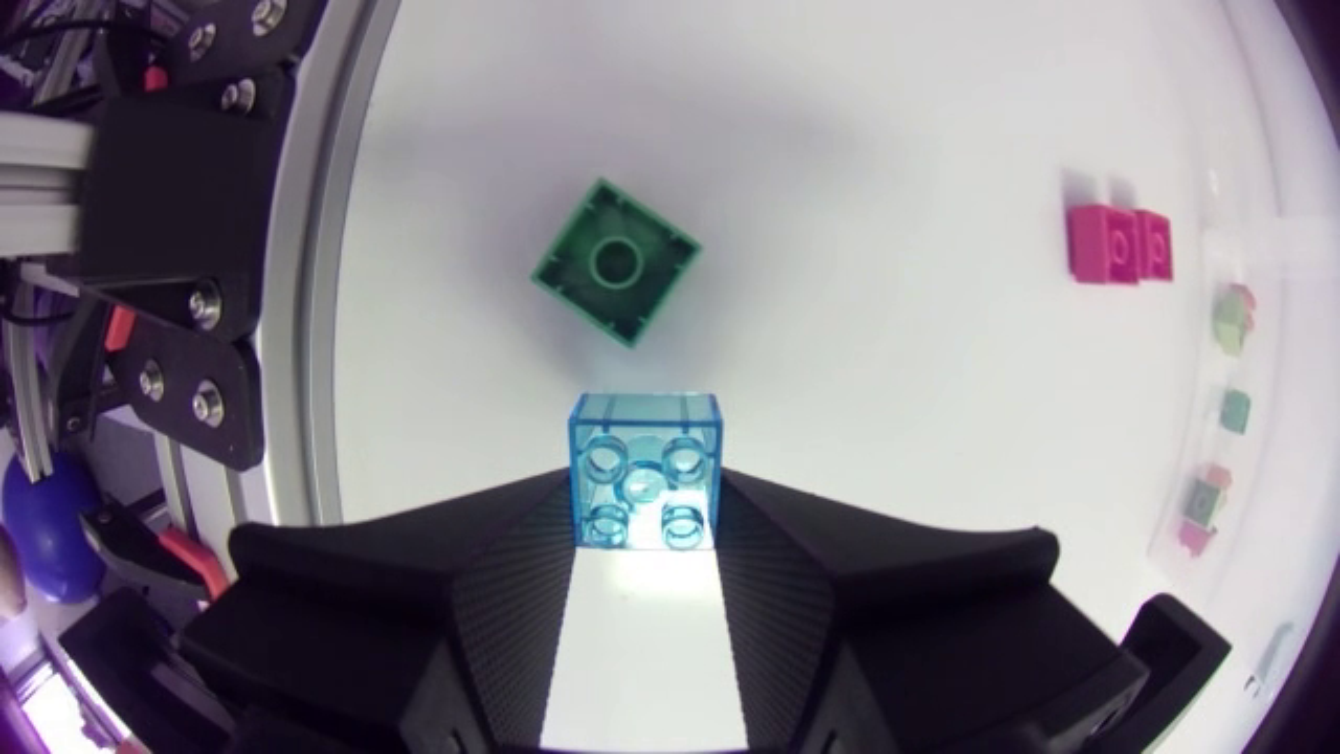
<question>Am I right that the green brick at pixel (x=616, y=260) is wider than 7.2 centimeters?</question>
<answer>nope</answer>
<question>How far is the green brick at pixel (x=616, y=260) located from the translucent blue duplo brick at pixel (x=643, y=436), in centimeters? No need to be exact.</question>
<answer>5 centimeters</answer>
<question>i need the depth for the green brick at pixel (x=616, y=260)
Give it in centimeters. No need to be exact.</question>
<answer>12 centimeters</answer>
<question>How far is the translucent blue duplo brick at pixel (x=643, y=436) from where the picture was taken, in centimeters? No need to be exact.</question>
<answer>9 centimeters</answer>
